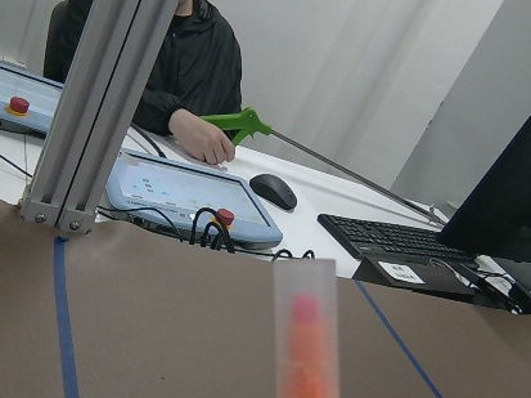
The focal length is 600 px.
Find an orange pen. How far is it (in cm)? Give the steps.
Pixel: (306, 284)
Opposite edges: (277, 392), (338, 391)
Size in pixels = sqrt((338 - 277)**2 + (392 - 391)**2) = 61 px
True size ~ 1.5 cm
Depth = focal length * true size / size in pixels = 600 * 1.5 / 61 = 14.8 cm
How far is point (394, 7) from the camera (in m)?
2.554
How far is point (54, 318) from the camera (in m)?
0.477
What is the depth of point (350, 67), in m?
2.685
